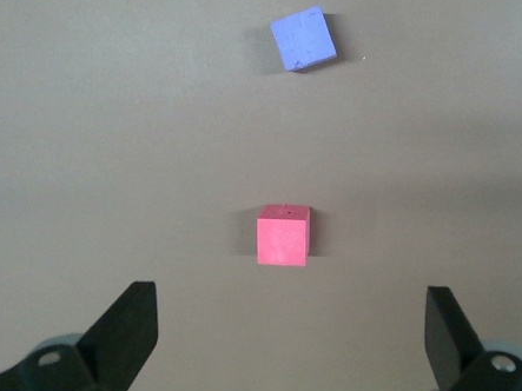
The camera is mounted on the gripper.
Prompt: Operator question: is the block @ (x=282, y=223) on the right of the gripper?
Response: No

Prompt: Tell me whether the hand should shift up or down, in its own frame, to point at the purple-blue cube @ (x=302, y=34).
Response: Up

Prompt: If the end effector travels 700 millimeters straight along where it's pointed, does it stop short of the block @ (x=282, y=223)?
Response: No

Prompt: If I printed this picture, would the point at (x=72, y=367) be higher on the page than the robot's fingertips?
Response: No

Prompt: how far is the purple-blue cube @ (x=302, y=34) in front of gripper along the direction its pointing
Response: Approximately 36.9 centimeters

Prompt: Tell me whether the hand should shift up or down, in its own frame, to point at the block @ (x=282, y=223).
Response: Down

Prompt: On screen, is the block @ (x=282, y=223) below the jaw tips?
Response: No

